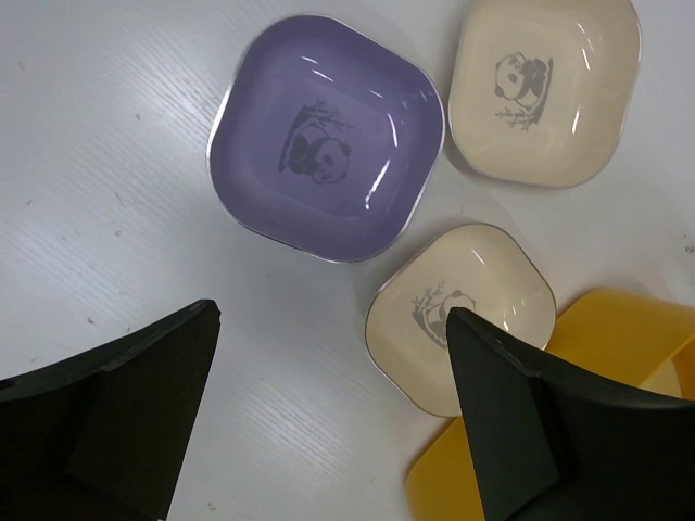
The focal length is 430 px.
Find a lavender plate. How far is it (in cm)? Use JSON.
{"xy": [327, 140], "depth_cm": 31.0}
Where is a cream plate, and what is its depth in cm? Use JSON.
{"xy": [546, 73], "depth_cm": 33.1}
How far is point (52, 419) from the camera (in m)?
0.07
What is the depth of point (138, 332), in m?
0.11
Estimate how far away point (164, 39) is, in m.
0.28
